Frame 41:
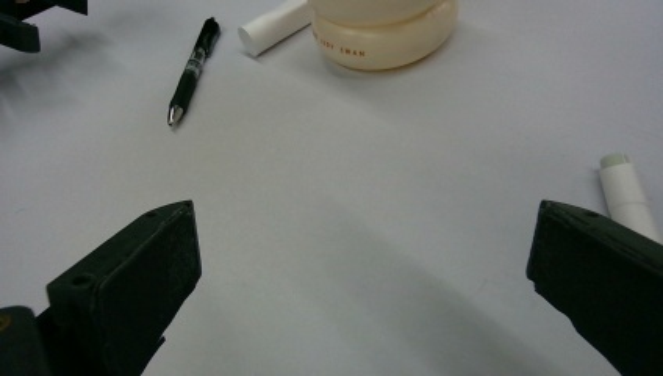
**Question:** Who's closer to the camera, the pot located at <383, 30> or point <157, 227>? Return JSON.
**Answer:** {"result": "point <157, 227>"}

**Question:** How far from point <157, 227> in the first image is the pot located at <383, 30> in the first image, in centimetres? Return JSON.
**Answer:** {"result_cm": 18.5}

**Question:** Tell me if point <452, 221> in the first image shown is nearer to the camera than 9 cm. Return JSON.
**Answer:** {"result": false}

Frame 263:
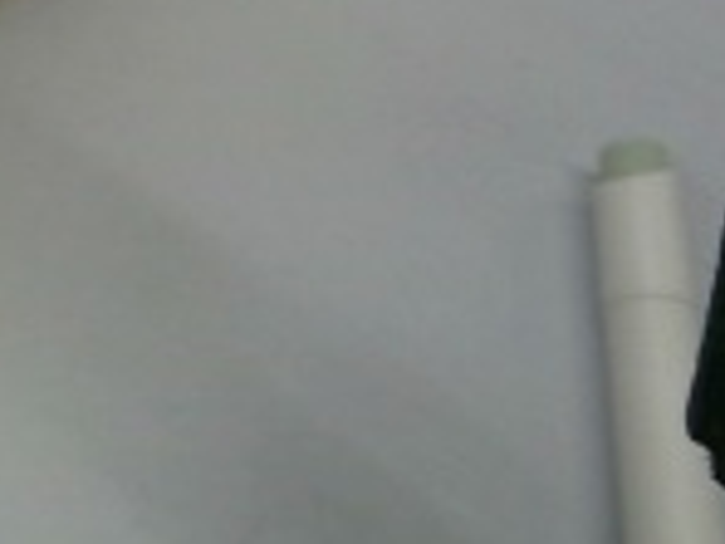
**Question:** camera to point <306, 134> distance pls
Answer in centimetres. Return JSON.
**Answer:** {"result_cm": 18.7}

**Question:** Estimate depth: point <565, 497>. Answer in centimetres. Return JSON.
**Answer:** {"result_cm": 16.7}

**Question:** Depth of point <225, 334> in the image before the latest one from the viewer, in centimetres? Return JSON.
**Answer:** {"result_cm": 14.8}

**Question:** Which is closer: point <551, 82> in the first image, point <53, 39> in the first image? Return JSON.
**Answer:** {"result": "point <551, 82> in the first image"}

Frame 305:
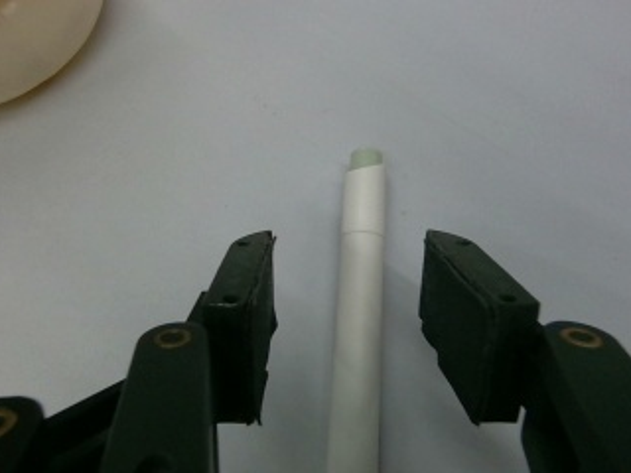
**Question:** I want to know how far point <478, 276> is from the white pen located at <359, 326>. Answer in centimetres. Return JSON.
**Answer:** {"result_cm": 5.1}

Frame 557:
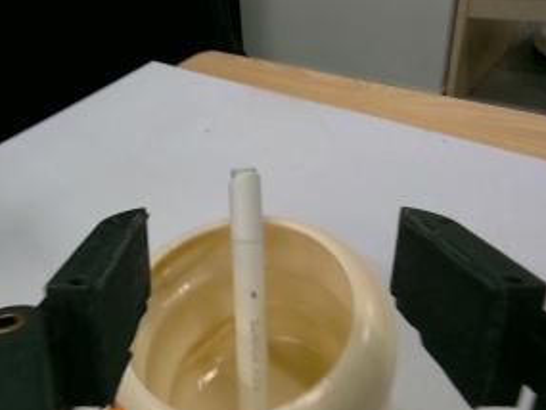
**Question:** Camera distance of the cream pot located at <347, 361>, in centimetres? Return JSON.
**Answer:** {"result_cm": 12.2}

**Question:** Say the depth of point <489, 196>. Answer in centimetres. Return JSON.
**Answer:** {"result_cm": 30.4}

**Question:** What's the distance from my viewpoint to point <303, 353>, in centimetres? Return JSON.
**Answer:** {"result_cm": 20.6}

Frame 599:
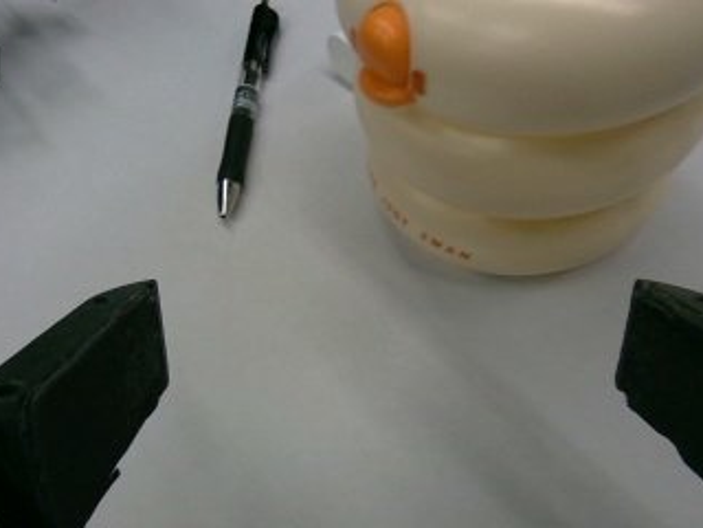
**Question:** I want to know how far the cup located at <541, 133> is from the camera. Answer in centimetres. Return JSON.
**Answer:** {"result_cm": 10.6}

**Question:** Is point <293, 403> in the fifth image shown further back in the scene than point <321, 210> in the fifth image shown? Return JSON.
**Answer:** {"result": false}

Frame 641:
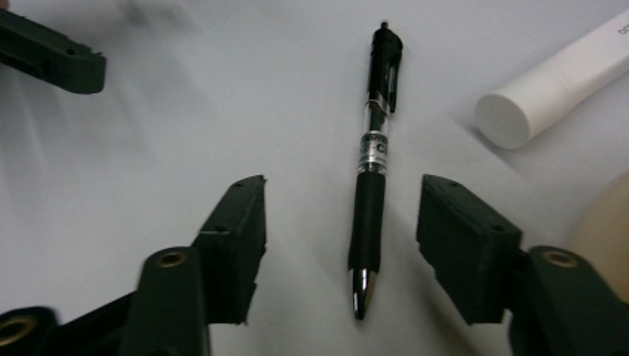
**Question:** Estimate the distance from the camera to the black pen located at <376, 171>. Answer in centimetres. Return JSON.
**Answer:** {"result_cm": 12.9}

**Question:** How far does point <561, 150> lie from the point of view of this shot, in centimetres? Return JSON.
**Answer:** {"result_cm": 13.2}

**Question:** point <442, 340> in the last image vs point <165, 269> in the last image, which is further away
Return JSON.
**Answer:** {"result": "point <442, 340> in the last image"}

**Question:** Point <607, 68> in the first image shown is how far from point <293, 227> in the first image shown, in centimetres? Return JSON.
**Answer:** {"result_cm": 20.6}

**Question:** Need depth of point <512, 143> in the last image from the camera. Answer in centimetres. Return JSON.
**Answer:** {"result_cm": 12.7}

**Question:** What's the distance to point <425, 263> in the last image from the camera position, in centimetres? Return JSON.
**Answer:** {"result_cm": 11.8}

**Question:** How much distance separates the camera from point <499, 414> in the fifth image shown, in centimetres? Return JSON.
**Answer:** {"result_cm": 14.6}

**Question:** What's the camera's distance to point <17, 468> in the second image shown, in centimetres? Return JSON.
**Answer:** {"result_cm": 15.6}

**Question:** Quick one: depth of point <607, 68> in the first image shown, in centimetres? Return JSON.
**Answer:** {"result_cm": 20.0}

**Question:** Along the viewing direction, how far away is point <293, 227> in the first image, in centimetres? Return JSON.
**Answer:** {"result_cm": 17.5}

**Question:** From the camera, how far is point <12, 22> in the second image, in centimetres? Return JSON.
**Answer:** {"result_cm": 18.9}

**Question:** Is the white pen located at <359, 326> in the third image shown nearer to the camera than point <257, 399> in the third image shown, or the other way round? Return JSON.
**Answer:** {"result": "point <257, 399> in the third image shown"}

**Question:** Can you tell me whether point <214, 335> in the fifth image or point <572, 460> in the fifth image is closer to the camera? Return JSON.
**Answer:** {"result": "point <572, 460> in the fifth image"}

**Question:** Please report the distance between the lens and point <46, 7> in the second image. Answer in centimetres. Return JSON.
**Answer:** {"result_cm": 19.1}

